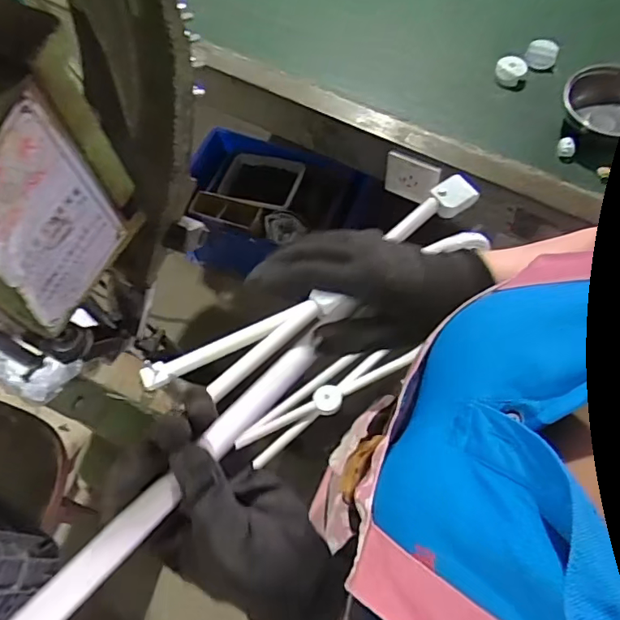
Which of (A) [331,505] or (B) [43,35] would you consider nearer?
(B) [43,35]

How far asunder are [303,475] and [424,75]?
41.22 inches

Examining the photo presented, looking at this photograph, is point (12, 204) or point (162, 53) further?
point (162, 53)

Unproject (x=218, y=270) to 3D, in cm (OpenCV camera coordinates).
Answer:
(-31.1, -13.4, 180.3)

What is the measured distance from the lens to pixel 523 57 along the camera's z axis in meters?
0.847

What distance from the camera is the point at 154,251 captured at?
0.370 metres

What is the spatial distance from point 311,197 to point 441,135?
767mm

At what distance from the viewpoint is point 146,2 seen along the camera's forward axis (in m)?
0.257

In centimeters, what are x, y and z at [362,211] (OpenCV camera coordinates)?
(14.8, -27.9, 149.6)

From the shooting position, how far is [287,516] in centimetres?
30.2

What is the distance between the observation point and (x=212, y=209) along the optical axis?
1591 millimetres

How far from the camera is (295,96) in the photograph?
2.864 feet

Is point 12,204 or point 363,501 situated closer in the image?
point 12,204

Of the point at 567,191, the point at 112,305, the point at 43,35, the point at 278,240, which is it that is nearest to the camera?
the point at 43,35

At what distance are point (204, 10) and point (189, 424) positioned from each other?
1.100 meters

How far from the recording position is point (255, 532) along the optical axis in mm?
278

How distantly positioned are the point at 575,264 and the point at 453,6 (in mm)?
1004

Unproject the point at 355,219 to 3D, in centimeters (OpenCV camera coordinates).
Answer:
(13.0, -25.7, 150.4)

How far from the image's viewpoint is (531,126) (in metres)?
0.817

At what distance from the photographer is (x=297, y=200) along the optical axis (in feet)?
5.171

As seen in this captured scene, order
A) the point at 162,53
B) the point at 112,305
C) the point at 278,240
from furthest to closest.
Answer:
the point at 278,240 → the point at 112,305 → the point at 162,53

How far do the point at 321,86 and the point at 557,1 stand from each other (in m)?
0.671

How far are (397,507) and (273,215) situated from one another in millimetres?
1338
